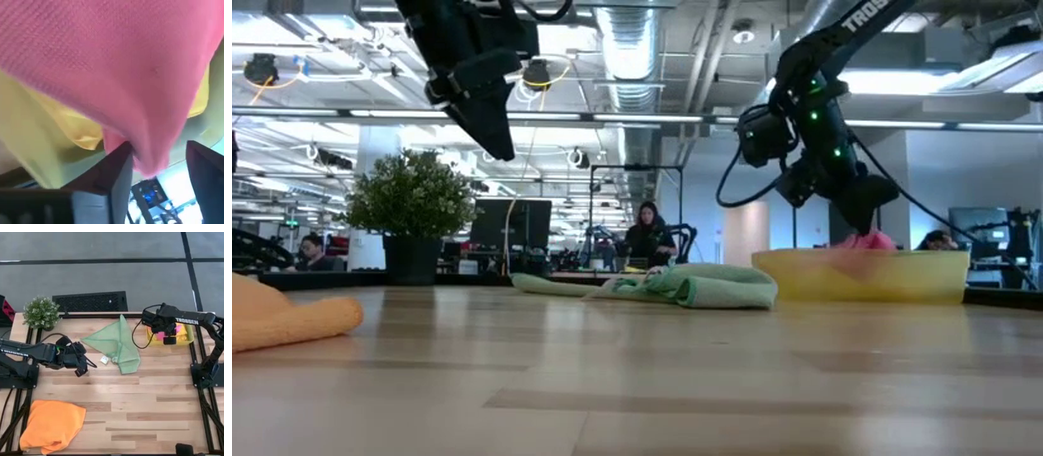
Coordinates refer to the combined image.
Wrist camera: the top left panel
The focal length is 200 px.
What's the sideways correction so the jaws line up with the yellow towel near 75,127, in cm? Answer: left: 7.3 centimetres
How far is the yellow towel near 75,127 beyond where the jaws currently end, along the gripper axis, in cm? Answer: approx. 7.6 centimetres
